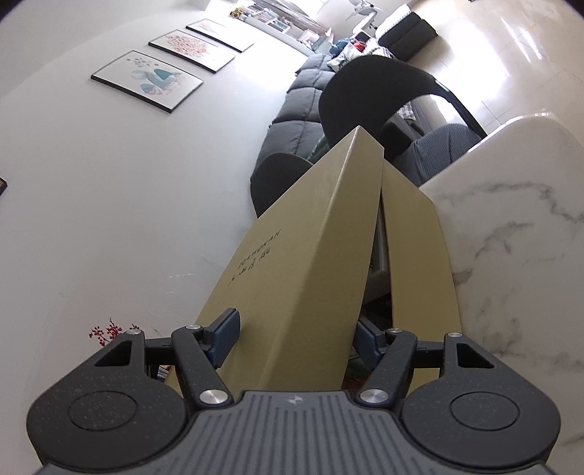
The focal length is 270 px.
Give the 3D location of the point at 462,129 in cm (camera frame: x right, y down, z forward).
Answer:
(56.0, -41.8, 72.0)

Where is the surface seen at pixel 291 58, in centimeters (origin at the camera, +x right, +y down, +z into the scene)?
(-3.3, -235.4, 268.5)

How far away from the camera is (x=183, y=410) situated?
52mm

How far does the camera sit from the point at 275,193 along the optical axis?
1.263 m

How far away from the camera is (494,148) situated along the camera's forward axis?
25.6 cm

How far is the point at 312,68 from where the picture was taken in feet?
7.679

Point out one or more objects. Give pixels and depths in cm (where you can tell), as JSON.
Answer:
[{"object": "box wall", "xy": [412, 249], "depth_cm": 23.3}, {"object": "black chair", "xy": [372, 84], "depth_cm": 74.6}, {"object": "lid", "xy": [310, 263]}, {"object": "grey sofa", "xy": [296, 110], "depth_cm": 179.2}]

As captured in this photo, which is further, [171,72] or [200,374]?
[171,72]

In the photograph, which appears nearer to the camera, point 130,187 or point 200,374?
point 200,374

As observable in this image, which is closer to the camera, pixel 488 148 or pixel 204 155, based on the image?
pixel 488 148

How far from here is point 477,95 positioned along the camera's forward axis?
3.958ft

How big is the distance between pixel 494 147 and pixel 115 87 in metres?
1.910

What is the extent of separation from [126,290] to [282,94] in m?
2.080

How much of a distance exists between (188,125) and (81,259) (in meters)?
0.995

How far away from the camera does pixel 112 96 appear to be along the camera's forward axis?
1183mm

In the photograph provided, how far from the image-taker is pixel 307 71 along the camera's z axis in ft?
7.465

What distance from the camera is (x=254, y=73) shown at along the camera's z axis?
2.077 m

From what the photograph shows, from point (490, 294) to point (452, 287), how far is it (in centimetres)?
4.3
